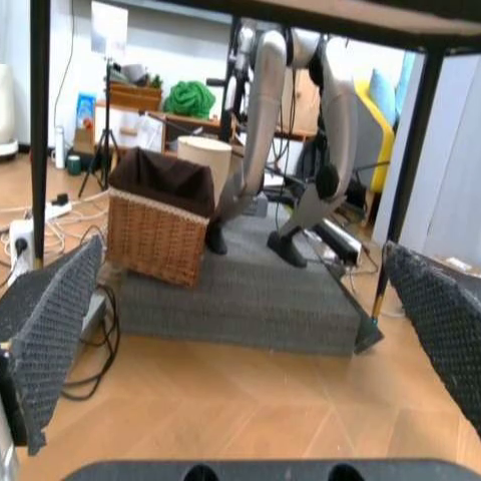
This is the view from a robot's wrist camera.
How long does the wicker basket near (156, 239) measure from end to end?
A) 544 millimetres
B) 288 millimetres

B

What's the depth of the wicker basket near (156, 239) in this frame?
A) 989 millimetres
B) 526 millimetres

A

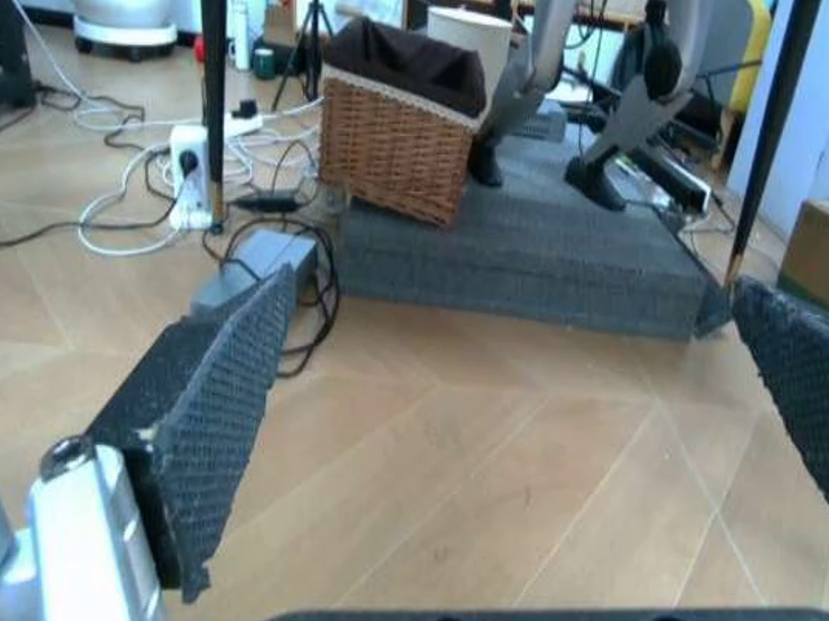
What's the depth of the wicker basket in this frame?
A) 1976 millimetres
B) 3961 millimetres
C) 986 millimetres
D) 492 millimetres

C

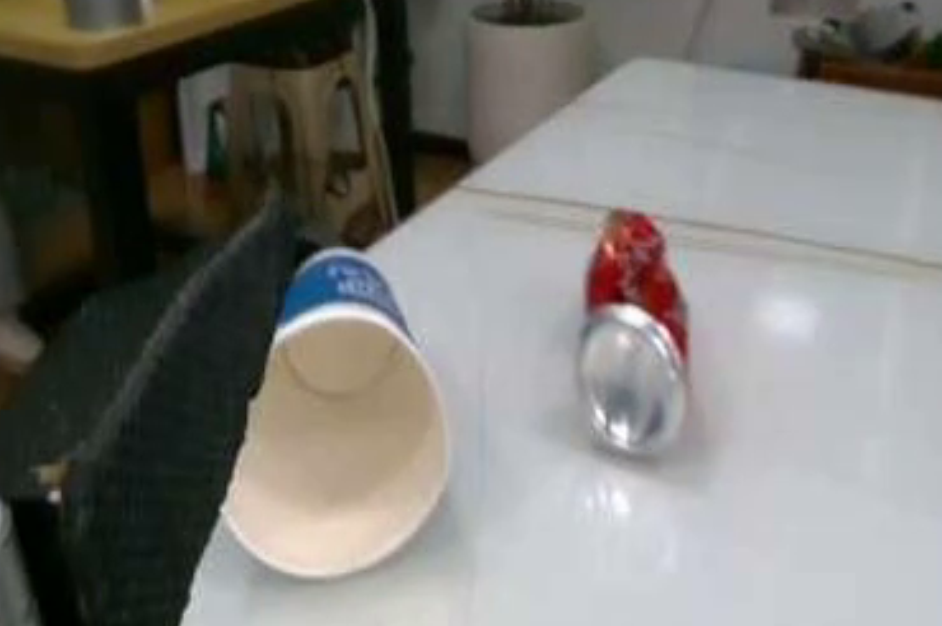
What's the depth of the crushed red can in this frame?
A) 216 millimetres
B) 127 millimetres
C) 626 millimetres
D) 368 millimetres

D

